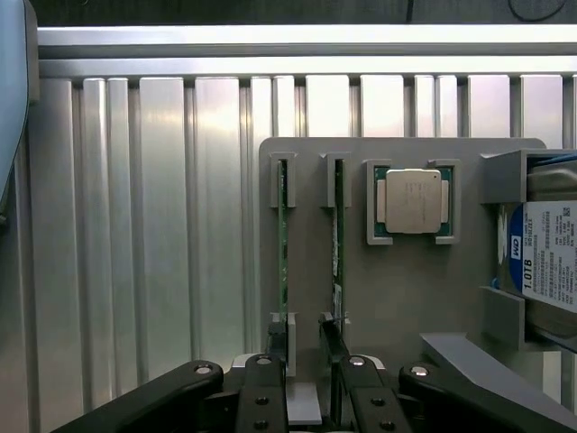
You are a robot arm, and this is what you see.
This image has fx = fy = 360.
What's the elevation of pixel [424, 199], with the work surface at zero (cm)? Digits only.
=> 1.7
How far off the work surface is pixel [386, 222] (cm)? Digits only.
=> 1.6
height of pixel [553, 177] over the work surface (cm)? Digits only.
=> 5.7
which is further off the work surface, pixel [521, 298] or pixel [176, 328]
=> pixel [521, 298]
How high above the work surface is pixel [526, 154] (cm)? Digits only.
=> 3.9
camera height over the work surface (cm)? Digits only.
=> 25.5
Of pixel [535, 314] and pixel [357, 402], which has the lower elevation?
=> pixel [535, 314]
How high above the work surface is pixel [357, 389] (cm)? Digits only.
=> 16.5
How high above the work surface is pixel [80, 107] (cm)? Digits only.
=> 0.0
